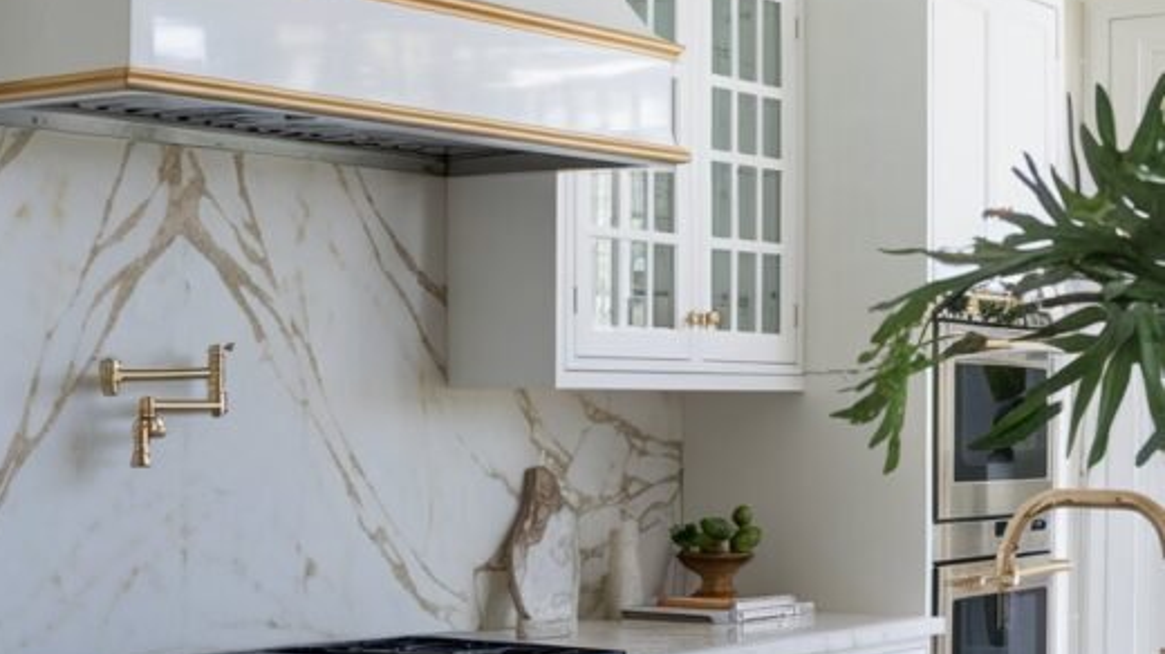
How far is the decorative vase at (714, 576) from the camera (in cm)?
519.9
